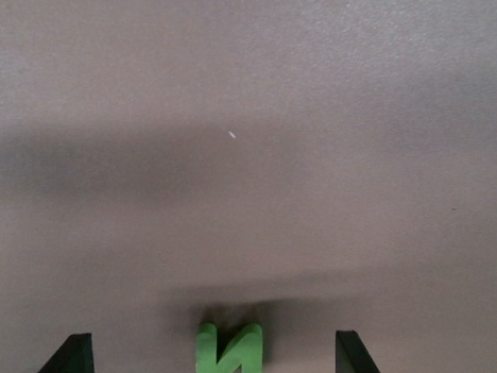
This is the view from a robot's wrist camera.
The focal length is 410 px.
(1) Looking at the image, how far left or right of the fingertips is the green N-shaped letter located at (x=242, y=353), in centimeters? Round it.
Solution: 1cm right
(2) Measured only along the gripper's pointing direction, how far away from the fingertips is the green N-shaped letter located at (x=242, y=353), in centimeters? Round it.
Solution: 1cm
